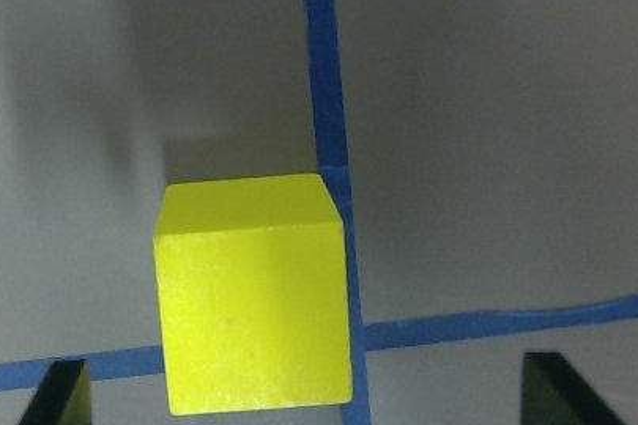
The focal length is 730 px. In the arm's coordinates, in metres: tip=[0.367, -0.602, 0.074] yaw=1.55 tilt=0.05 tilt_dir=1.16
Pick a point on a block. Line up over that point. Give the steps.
Block: pixel (252, 315)
Spot straight below the gripper: (288, 315)
Gap right in the picture ≈ -0.010 m
Gap up in the picture ≈ 0.001 m
Picture right, in the arm's axes = (cos(yaw), sin(yaw)) = (cos(1.55), sin(1.55)) = (0.021, 1.000)
Picture up, in the arm's axes = (-sin(yaw), cos(yaw)) = (-1.000, 0.021)
Move = gap right * picture right + gap up * picture up = -0.010 * (0.021, 1.000) + 0.001 * (-1.000, 0.021) = (-0.001, -0.010) m
Goal = tip + move = (0.367, -0.602) + (-0.001, -0.010) = (0.366, -0.612) m
Length of the move = sqrt((-0.001)^2 + (-0.010)^2) = 0.010 m
Already lined up (within 0.02 m)? 0.010 < 0.02, so yes
